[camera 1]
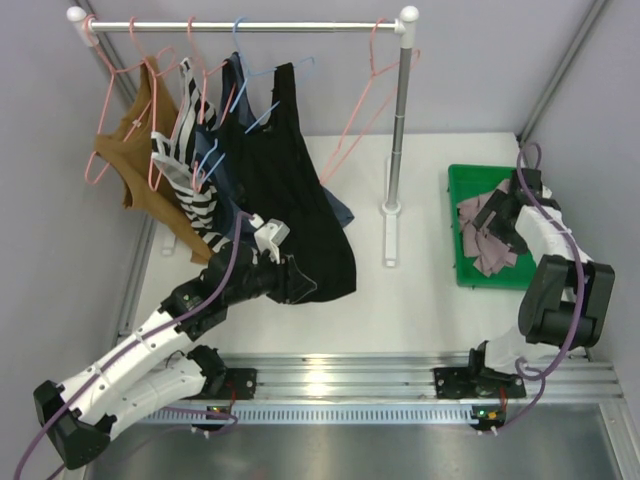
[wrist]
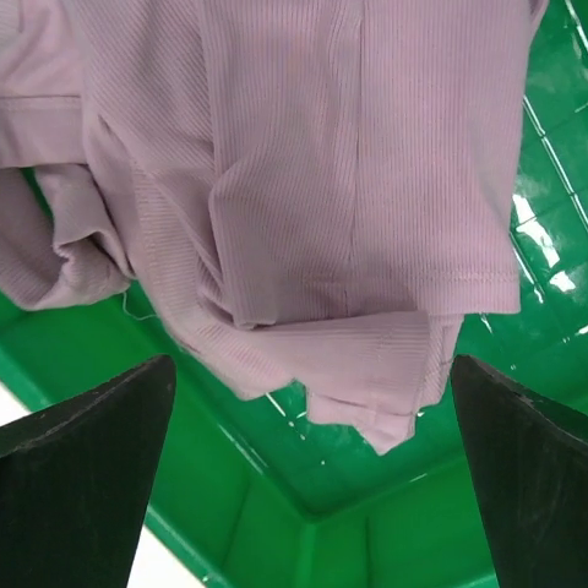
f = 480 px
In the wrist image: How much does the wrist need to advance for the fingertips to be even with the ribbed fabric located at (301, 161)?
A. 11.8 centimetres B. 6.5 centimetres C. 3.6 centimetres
B
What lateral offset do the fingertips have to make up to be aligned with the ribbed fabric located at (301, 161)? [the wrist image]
left 0.4 centimetres
